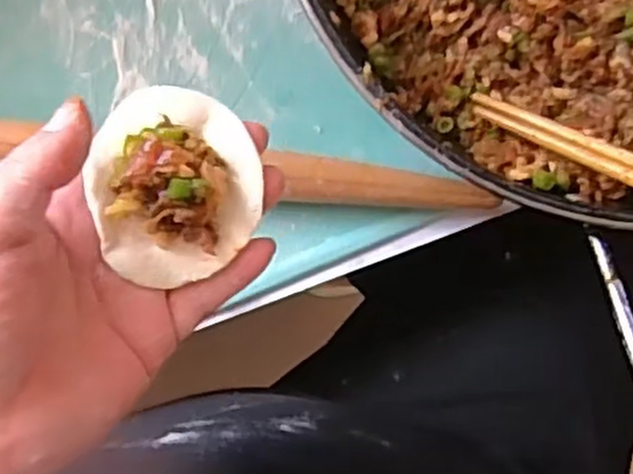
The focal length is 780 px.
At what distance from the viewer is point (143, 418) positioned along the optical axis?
379 mm

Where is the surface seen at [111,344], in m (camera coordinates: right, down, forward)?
(-0.068, 0.036, 0.257)

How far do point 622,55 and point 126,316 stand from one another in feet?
0.805

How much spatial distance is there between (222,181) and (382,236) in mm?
155

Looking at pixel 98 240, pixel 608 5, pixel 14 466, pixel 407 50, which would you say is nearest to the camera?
pixel 14 466

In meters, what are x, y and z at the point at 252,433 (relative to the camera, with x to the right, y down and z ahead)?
(-0.029, 0.089, 0.353)

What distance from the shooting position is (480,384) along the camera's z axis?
1.496 ft

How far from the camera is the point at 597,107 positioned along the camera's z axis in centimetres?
36.3

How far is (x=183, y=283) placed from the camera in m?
0.269

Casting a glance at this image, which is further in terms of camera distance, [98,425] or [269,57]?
[269,57]

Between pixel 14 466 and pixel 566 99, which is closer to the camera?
pixel 14 466

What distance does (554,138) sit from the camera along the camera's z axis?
34.7cm

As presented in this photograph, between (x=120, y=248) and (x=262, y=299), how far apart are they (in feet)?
0.448

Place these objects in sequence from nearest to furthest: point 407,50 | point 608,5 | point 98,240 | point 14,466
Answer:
1. point 14,466
2. point 98,240
3. point 608,5
4. point 407,50

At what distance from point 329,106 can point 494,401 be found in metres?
0.193

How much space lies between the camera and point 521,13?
14.09 inches

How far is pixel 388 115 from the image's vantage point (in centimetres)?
31.9

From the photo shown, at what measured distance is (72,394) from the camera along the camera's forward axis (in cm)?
23.7

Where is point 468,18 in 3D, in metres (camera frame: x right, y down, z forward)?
(0.072, -0.104, 0.374)

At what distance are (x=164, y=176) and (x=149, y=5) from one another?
7.03 inches

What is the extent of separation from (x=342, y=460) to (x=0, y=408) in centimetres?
17.4

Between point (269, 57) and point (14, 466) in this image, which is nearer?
point (14, 466)

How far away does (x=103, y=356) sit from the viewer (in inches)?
9.96
